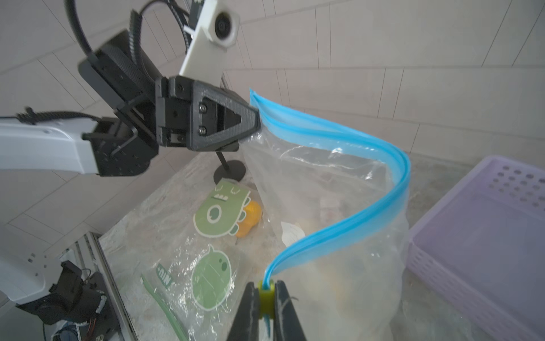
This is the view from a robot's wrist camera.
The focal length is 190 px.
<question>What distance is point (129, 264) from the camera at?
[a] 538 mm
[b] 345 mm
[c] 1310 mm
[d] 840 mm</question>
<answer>[a] 538 mm</answer>
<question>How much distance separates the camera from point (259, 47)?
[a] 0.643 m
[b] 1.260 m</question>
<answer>[a] 0.643 m</answer>
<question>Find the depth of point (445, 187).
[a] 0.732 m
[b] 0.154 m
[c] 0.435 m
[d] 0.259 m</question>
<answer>[c] 0.435 m</answer>
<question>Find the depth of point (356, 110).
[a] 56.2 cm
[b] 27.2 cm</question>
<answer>[a] 56.2 cm</answer>
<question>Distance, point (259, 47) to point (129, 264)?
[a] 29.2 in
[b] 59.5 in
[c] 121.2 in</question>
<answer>[a] 29.2 in</answer>
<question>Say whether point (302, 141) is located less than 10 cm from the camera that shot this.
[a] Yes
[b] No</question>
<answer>[b] No</answer>
